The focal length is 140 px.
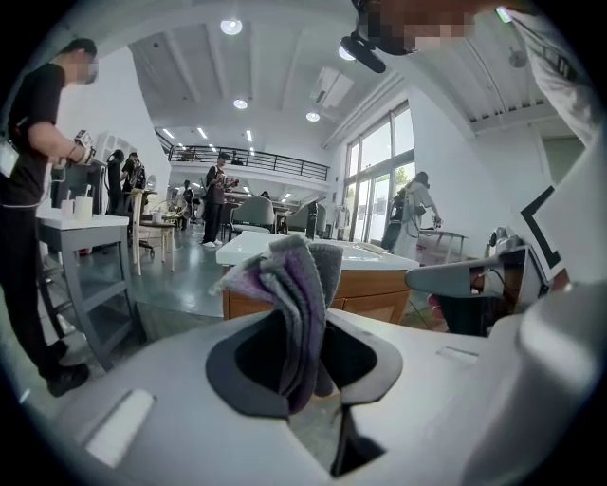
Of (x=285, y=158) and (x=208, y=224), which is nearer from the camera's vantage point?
(x=208, y=224)

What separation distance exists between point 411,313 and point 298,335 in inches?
56.63

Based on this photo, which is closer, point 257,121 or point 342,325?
point 342,325

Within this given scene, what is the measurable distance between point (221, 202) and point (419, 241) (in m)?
3.18

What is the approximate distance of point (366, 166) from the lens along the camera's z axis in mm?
4617

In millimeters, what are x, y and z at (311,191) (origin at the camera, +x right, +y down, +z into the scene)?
(394, -2321, 6627)

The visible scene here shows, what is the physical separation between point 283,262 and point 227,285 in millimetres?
37

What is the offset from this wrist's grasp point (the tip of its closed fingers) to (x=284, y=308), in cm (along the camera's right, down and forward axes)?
(-1.9, -1.4, -3.3)

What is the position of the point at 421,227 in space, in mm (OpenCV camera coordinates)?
(1601, -170, 1618)

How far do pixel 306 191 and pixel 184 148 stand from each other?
5621mm

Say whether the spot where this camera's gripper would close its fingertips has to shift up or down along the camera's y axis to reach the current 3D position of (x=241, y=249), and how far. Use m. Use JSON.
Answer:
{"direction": "up", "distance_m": 0.034}

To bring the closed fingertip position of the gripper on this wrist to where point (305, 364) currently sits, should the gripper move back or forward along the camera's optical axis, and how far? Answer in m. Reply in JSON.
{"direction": "back", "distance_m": 0.033}

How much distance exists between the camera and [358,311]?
0.36 metres

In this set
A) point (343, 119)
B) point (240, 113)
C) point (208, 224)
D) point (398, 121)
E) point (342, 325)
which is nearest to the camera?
point (342, 325)

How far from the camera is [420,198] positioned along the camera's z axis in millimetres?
1481

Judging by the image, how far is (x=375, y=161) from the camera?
419.6 centimetres

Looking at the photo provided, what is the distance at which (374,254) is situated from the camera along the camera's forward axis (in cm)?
47.8

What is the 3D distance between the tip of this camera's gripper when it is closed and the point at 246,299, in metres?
0.22

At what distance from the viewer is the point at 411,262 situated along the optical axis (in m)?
0.41

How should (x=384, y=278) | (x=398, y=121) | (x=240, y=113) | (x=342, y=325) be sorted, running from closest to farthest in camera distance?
1. (x=342, y=325)
2. (x=384, y=278)
3. (x=398, y=121)
4. (x=240, y=113)

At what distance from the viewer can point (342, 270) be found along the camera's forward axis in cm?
33.4

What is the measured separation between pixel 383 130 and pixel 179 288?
608.3 centimetres

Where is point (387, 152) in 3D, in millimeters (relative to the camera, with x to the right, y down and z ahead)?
(2607, -2717, 3669)

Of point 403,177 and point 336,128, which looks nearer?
point 403,177

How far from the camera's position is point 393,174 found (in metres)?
3.48

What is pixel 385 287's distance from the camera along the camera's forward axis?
0.38m

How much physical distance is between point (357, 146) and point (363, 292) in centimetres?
654.2
